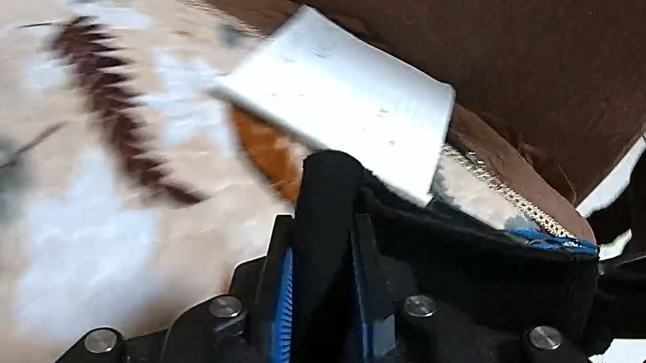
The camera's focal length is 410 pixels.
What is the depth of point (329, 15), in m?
0.468
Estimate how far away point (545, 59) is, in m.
0.390
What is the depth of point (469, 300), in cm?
12.5
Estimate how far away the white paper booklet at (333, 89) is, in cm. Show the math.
Actual span ≈ 19.6 cm
Edge pixels: (257, 47), (440, 149)
Apparent span = √((440 − 257)² + (149 − 47)²) = 210 px
Distance from the camera = focal length × actual span ÷ apparent span = 410 × 19.6 ÷ 210 = 38.3 cm
